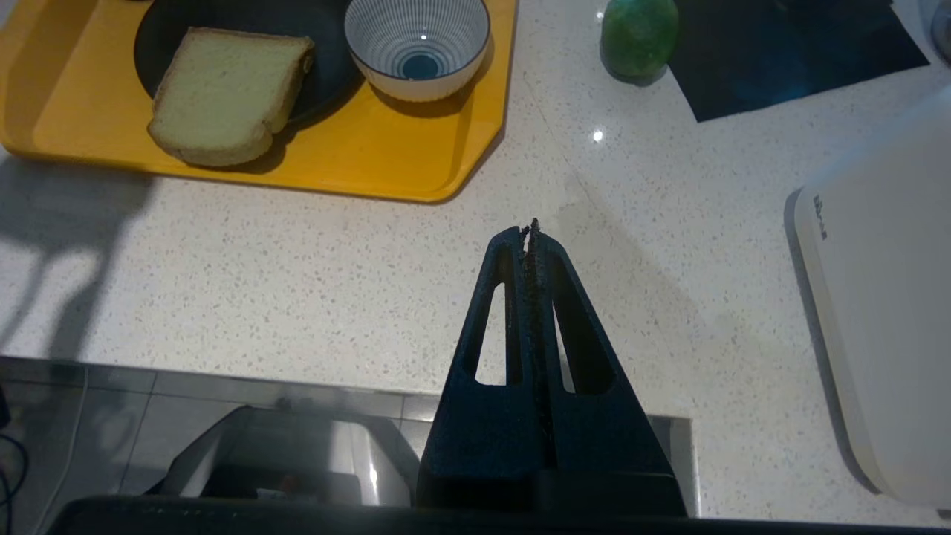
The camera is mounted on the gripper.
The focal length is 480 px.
Tap the bread located at <229, 88> on its side farthest from the white appliance located at <873, 210>. Does it scoot right or left as the camera sees it? Format: JSON
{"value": "right"}
If the camera panned left, would the bread located at <229, 88>'s distance from the centre of the view grow? Format: JSON
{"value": "no"}
To carry something from the white appliance located at <873, 210> over to the lime located at <639, 24>, which direction in the camera image does the arm travel, left or right? Format: JSON
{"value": "left"}
Which way, left or right, should you tell someone standing behind the camera and facing the same way to turn so the lime located at <639, 24> is straight ahead? Format: JSON
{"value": "right"}
